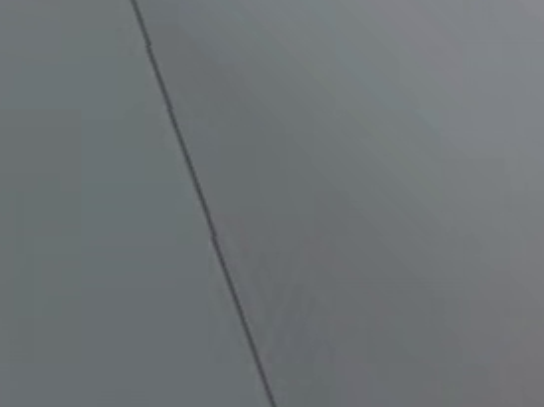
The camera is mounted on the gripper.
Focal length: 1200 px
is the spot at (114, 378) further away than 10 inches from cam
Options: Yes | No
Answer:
Yes
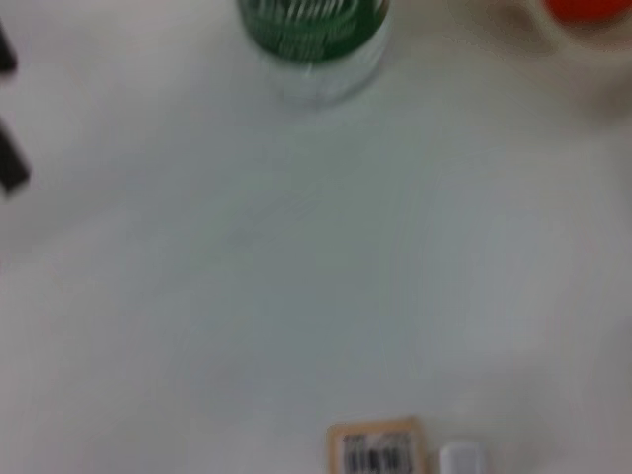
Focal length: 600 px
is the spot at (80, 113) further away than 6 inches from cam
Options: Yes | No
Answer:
Yes
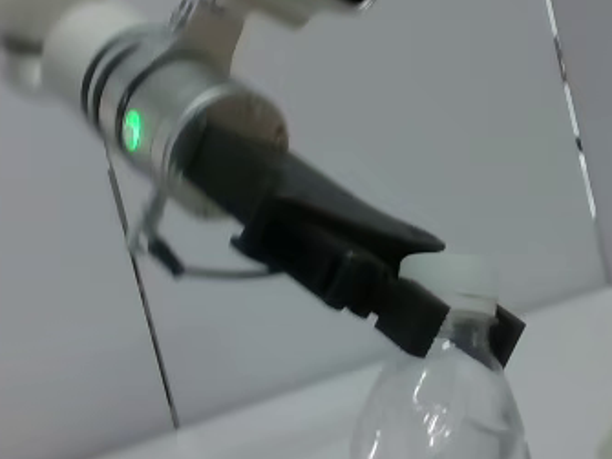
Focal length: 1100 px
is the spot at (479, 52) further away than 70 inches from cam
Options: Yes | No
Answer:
No
